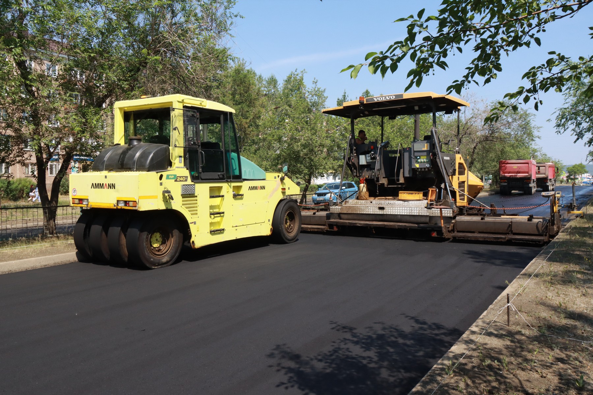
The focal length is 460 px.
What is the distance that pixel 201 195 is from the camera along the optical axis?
8.69 meters

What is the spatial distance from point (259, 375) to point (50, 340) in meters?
2.39

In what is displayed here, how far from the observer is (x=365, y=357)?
13.6 feet

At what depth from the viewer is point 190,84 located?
1355 cm

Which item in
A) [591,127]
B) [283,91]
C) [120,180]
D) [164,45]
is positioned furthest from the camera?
[283,91]

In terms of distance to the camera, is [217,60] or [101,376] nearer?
[101,376]

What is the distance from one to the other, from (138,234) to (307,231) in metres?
5.90

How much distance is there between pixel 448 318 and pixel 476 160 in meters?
44.8

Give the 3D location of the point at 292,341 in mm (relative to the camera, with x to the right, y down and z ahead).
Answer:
(-44, 1421, 4547)

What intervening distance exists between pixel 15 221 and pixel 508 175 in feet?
110

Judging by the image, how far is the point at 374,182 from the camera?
1278cm

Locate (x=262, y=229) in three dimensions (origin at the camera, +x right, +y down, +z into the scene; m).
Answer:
(-0.77, 0.72, 10.40)

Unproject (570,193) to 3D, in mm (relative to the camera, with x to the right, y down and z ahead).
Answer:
(21639, -299, 36375)

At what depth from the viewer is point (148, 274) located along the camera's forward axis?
7750mm

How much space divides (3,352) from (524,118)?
4610cm

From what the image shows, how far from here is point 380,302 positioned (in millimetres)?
5820

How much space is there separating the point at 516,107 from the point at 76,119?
9177 mm

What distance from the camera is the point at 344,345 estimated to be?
4.42 m

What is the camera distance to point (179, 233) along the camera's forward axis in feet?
28.2

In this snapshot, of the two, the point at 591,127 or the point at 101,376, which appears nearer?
the point at 101,376

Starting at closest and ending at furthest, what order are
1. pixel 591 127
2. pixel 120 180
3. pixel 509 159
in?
pixel 120 180 < pixel 591 127 < pixel 509 159

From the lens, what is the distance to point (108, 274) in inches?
306
